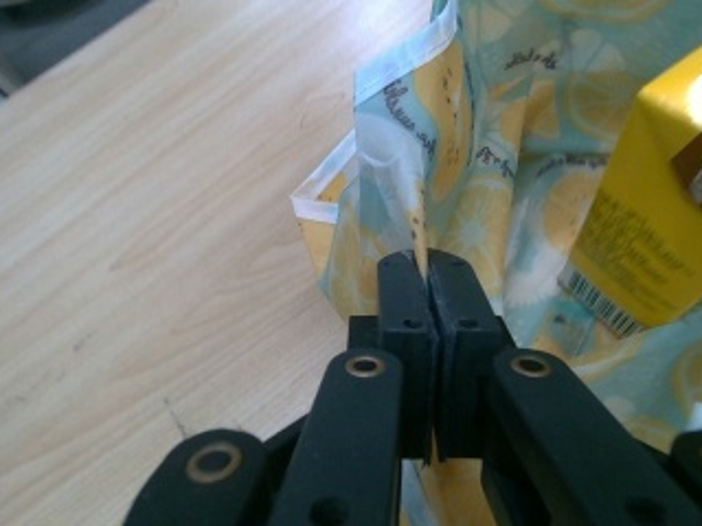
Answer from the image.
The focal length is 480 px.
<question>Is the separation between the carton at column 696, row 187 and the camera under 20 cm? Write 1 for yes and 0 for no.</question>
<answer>1</answer>
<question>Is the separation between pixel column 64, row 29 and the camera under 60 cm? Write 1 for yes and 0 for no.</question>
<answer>0</answer>
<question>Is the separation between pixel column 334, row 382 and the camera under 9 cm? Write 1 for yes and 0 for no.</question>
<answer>1</answer>
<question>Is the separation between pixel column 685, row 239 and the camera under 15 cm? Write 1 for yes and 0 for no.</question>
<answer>1</answer>
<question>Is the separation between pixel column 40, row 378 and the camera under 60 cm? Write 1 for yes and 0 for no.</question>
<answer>1</answer>
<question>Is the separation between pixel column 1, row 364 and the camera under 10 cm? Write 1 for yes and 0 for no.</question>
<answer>0</answer>
